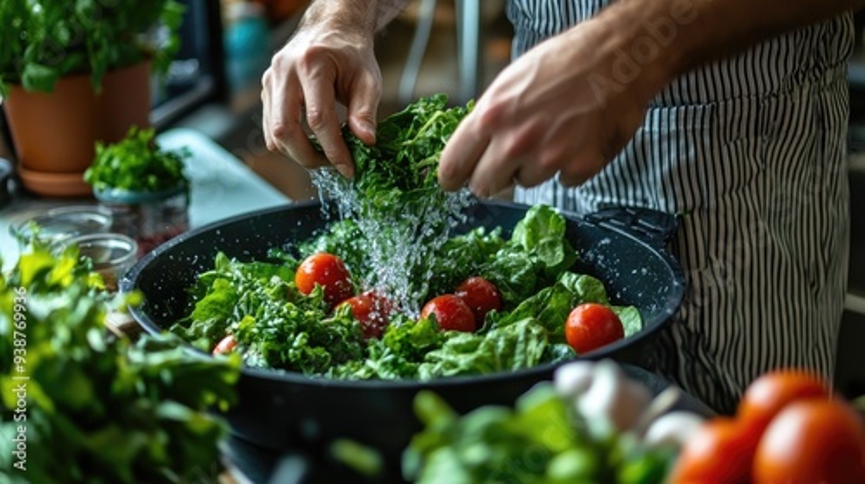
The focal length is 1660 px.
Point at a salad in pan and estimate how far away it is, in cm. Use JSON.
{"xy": [405, 279], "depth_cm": 119.4}
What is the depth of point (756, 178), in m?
1.30
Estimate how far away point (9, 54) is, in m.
1.51
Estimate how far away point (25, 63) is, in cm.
151.3
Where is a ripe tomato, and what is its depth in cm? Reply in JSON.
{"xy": [777, 394], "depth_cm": 84.1}
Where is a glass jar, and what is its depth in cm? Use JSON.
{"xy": [61, 223], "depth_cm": 144.3}
